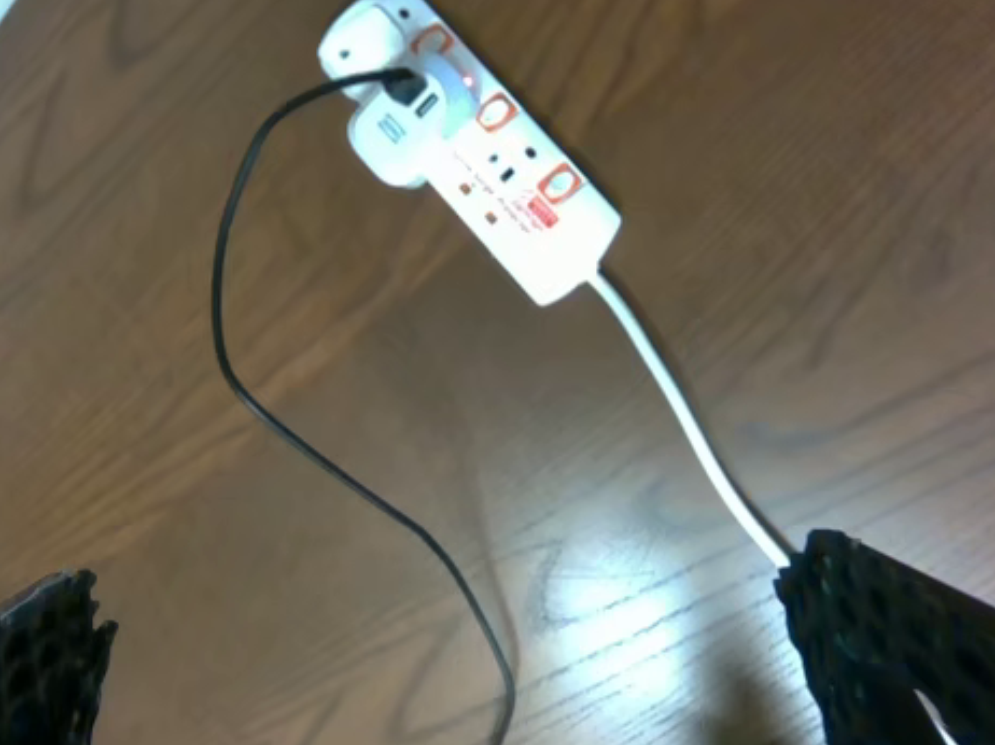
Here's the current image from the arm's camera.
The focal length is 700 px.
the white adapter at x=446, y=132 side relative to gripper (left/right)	right
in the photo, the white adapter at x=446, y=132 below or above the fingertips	above
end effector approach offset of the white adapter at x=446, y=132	12.4 in
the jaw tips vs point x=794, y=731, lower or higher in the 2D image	higher
